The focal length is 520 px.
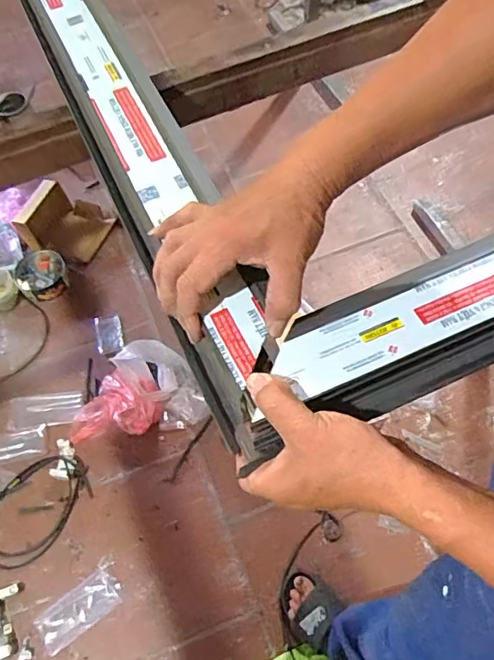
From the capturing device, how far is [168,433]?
1.286 m

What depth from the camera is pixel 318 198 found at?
0.383m

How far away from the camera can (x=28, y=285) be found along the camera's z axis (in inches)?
59.82

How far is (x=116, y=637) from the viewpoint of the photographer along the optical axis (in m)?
1.064

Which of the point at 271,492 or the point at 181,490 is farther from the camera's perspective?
the point at 181,490

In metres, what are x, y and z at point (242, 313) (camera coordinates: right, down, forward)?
(-0.004, -0.012, 0.415)

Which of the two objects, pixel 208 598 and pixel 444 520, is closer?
pixel 444 520

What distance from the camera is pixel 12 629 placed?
1.073m

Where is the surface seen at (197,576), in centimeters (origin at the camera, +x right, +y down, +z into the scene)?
(-11.0, 55.0, 111.9)

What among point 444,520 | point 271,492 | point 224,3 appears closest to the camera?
point 444,520

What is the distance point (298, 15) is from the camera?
2183mm

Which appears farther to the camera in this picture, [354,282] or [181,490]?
[354,282]

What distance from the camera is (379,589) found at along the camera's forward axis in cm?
108.3

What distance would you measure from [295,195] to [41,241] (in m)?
1.377

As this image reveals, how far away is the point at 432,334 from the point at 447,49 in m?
0.187

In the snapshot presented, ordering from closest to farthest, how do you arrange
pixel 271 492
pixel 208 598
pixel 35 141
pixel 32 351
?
pixel 271 492
pixel 35 141
pixel 208 598
pixel 32 351

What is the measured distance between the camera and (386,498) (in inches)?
12.54

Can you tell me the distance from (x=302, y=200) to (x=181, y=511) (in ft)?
3.224

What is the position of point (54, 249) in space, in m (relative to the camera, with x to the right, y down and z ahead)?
(-0.577, -0.237, 1.579)

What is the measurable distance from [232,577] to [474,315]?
0.931 m

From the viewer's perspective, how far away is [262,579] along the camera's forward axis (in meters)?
1.104

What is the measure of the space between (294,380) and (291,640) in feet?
2.915

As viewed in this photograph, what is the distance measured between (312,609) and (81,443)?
0.663 metres
